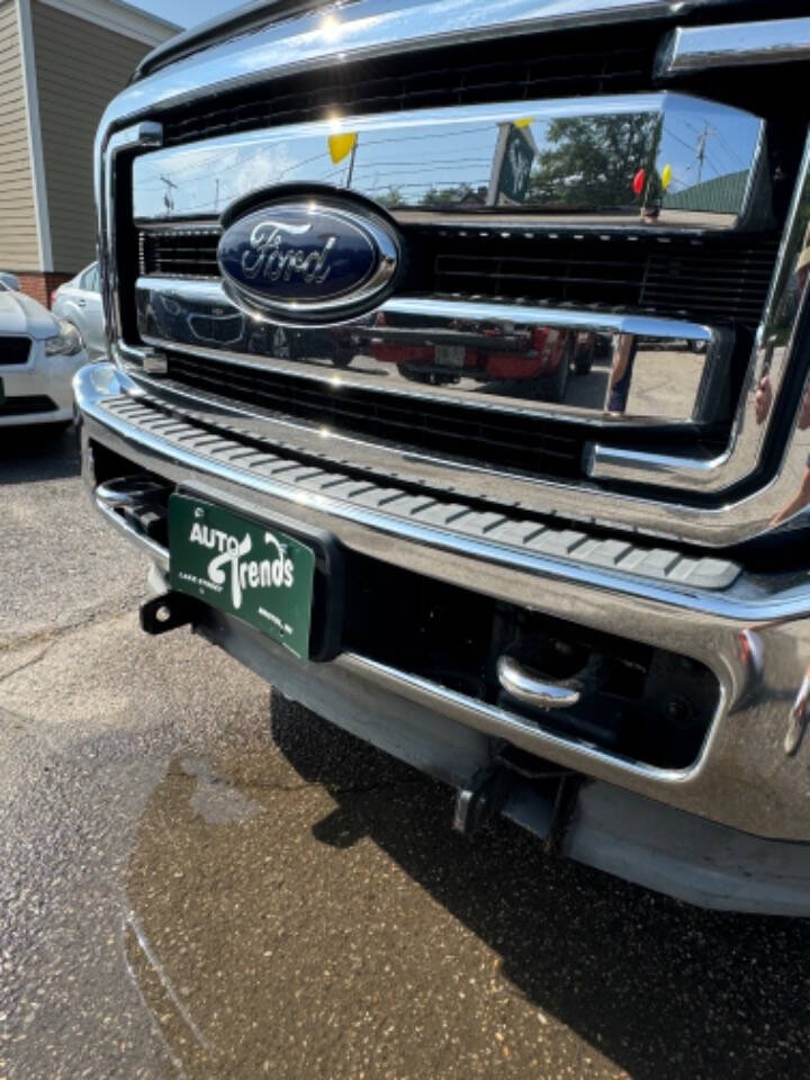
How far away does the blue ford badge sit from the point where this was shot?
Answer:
1.33 meters
